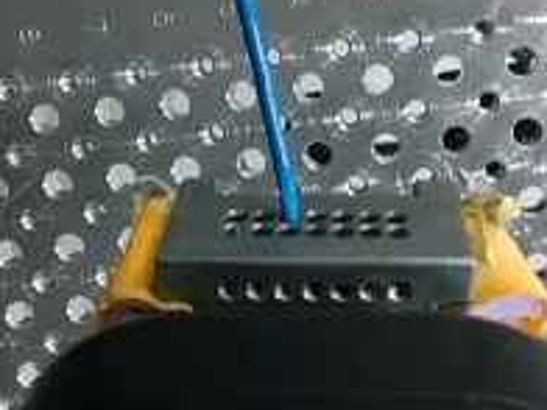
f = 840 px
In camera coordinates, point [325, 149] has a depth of 259 mm.
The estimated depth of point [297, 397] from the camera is 78 mm.
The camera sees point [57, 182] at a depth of 276 mm.
